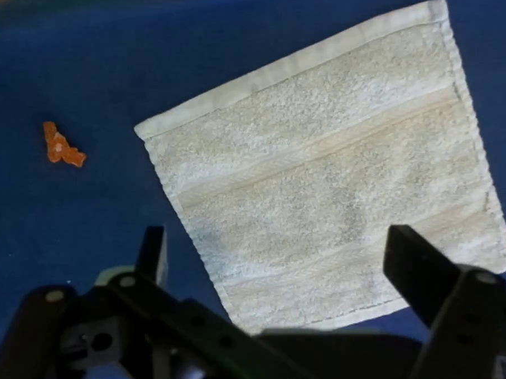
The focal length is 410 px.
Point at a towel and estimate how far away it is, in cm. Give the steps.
Position in the image: (332, 185)
Opposite edges: (189, 236), (478, 130)
Apparent size = sqrt((478 - 189)^2 + (236 - 130)^2) = 308 px
Physical size: about 23.4 cm
Depth = focal length * physical size / apparent size = 410 * 23.4 / 308 = 31.1 cm
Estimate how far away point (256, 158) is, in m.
0.32
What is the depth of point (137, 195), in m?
0.33
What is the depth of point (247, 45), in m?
0.30
